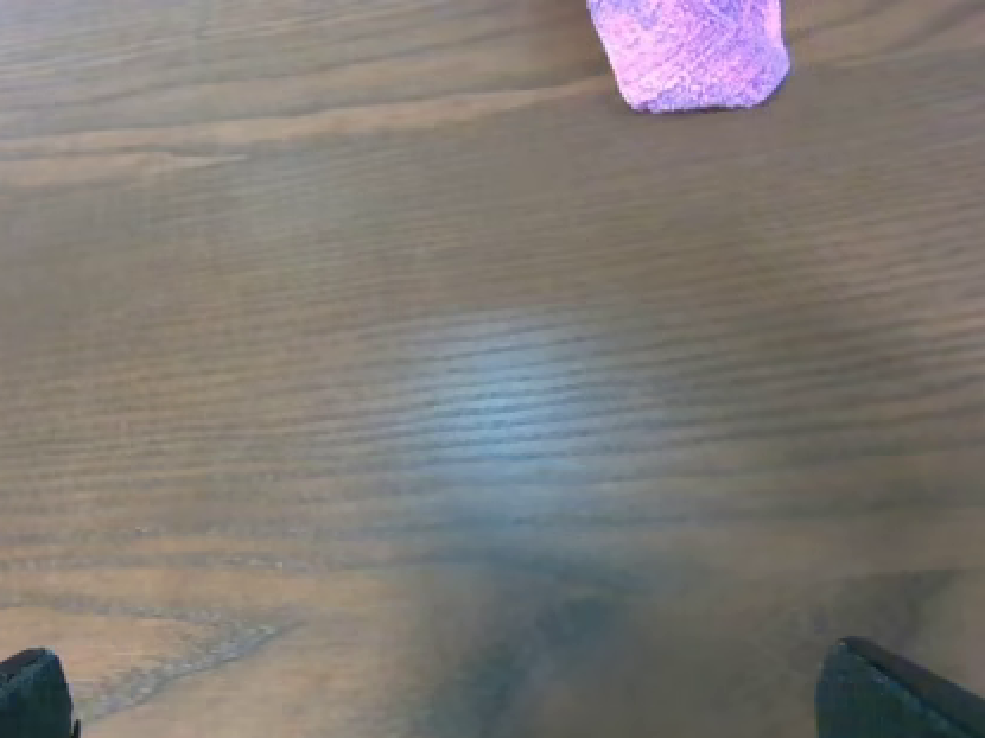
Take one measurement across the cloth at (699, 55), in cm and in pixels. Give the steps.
True size ≈ 6.0 cm
Edge pixels: (608, 55), (786, 55)
Size in pixels = 786 − 608 = 178 px
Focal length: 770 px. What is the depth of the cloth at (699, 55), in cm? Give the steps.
Depth = focal length × true size / size in pixels = 770 × 6.0 / 178 = 26.0 cm
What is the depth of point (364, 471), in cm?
21.5
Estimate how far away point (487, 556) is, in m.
0.197
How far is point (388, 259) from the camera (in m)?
0.252
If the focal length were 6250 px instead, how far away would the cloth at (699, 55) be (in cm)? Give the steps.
Depth = focal length × true size / size in pixels = 6250 × 6.0 / 178 = 210.7 cm
